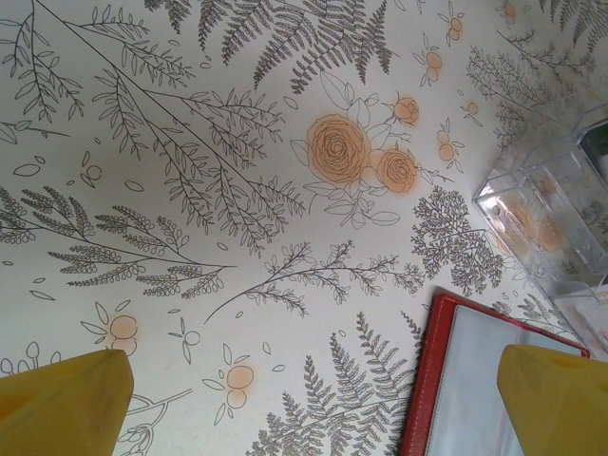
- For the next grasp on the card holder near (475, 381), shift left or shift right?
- right
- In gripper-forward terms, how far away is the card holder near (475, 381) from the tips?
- 10.0 centimetres
